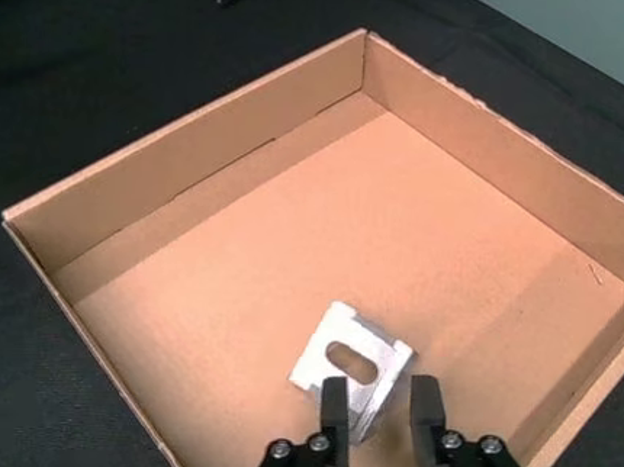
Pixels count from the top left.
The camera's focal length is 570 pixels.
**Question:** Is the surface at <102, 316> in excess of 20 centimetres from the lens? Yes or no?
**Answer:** Yes

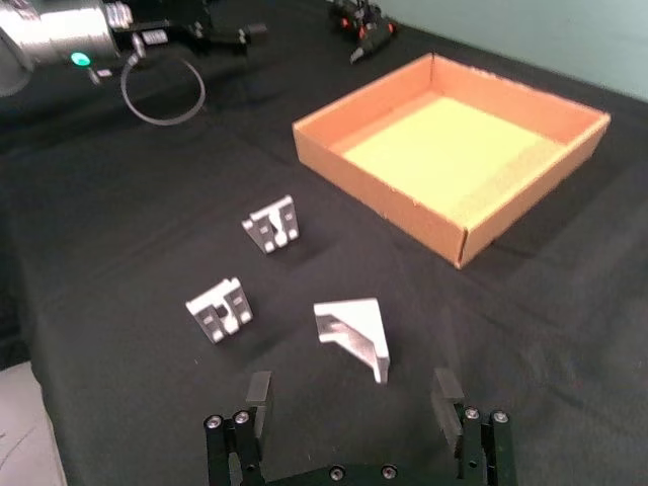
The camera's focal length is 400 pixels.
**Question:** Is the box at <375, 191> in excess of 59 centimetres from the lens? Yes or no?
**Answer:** No

